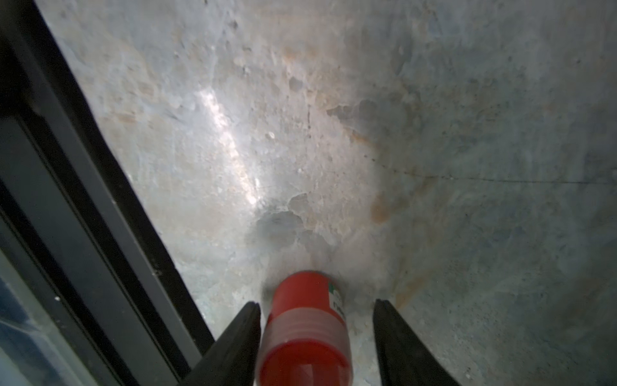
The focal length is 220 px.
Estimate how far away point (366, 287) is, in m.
0.104
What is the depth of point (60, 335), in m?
0.105
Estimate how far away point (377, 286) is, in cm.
10.4
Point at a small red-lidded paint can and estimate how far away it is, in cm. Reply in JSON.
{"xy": [305, 351], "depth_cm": 7.2}
